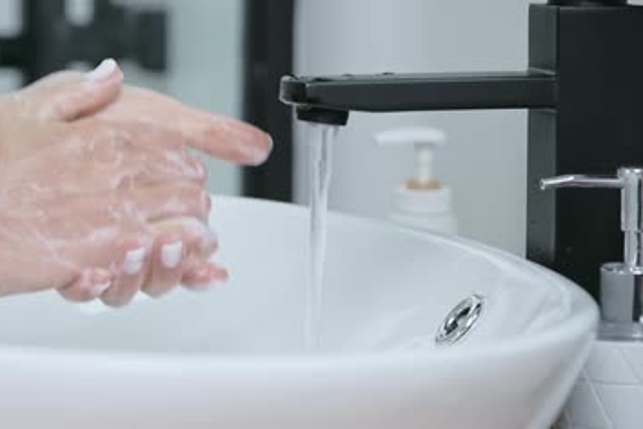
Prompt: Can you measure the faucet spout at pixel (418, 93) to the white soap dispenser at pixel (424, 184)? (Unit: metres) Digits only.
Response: 0.29

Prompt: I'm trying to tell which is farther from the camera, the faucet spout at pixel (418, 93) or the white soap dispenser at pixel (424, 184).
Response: white soap dispenser

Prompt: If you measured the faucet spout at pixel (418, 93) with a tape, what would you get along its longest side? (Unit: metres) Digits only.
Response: 0.15

